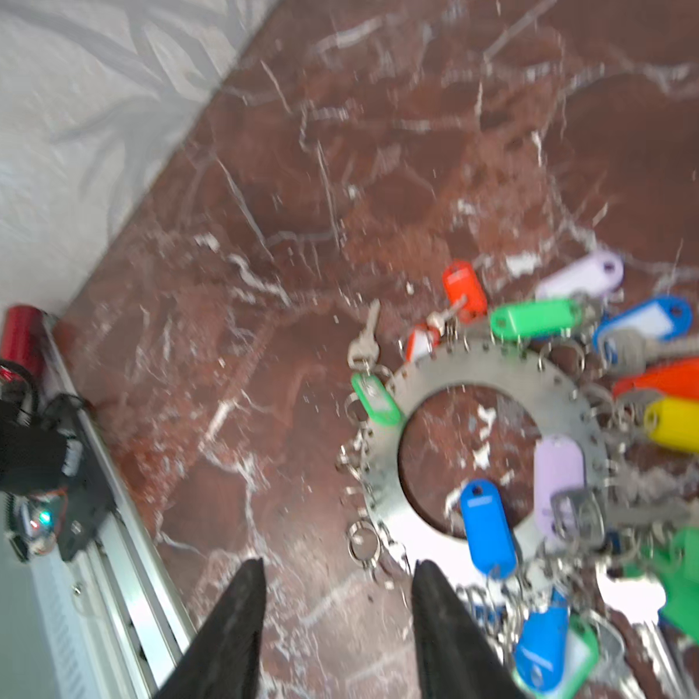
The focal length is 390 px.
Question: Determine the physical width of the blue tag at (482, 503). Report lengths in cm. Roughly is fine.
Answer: 2

